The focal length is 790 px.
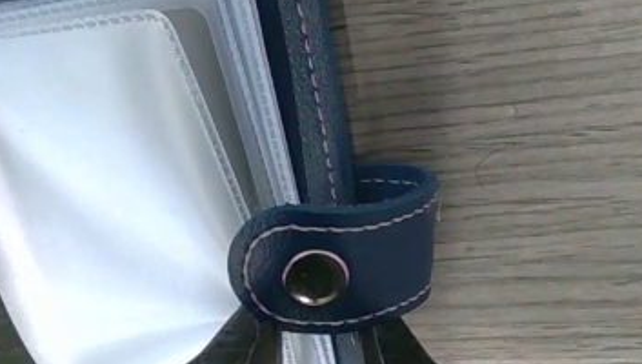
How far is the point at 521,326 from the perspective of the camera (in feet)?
0.497

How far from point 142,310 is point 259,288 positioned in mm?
43

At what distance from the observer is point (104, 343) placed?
16.0cm

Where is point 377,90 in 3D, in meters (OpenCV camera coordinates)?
(0.010, -0.016, 0.135)

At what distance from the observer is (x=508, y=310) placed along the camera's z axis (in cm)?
15.0

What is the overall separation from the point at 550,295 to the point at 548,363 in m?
0.016

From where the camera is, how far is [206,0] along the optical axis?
0.125m

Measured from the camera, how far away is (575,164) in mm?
135

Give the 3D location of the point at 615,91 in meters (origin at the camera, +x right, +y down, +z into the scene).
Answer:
(0.048, -0.015, 0.128)

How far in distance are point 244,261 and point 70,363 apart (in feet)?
0.213

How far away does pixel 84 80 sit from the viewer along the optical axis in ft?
0.442

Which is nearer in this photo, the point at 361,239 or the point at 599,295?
the point at 361,239

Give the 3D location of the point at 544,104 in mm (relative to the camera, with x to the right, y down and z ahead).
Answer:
(37, -13, 131)

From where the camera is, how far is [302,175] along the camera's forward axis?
135mm

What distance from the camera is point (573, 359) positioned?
0.153 m

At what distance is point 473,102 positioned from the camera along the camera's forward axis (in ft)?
0.438

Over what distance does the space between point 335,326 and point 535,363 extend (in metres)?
0.053

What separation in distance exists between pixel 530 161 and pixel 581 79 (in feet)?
0.054

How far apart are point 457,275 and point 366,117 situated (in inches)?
1.42

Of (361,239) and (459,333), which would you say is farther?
(459,333)

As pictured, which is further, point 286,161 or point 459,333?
point 459,333
